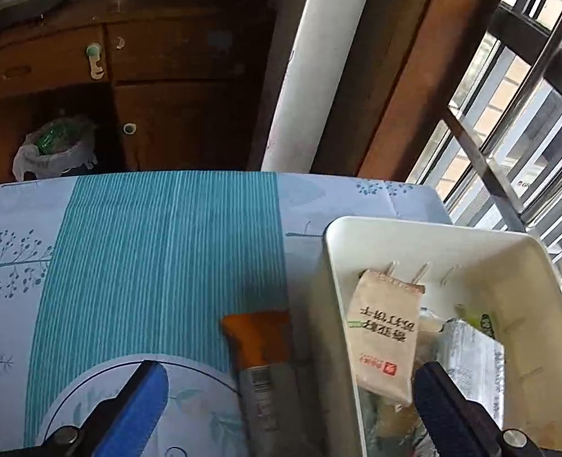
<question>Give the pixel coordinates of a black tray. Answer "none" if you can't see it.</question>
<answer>none</answer>
<question>Does the photo show a white bin? Write 1 for yes and 0 for no.</question>
<answer>1</answer>
